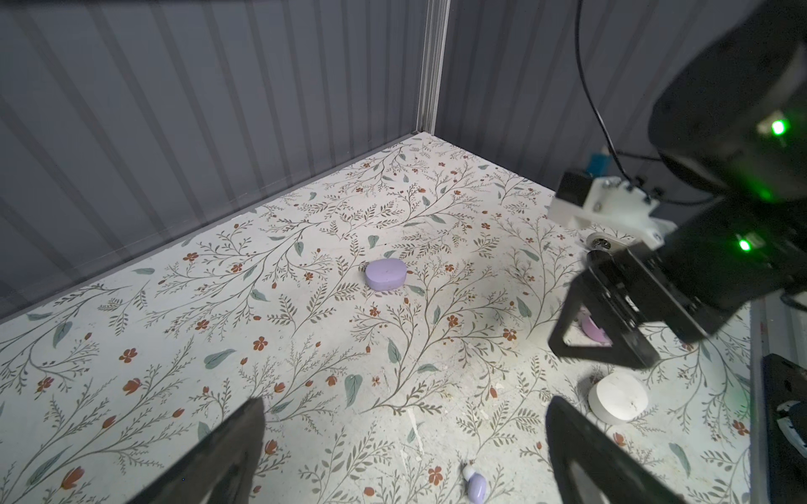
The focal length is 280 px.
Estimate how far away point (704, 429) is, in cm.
31.1
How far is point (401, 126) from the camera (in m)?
0.768
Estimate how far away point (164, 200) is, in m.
0.440
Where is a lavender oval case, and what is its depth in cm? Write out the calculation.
Pixel: (385, 271)
Edges: (366, 276), (406, 273)
Size in pixels = √((406 - 366)² + (276 - 273)²) = 40 px
Actual size ≈ 5.7 cm
Distance from the camera = focal length × actual size / size in pixels = 280 × 5.7 / 40 = 39.9 cm
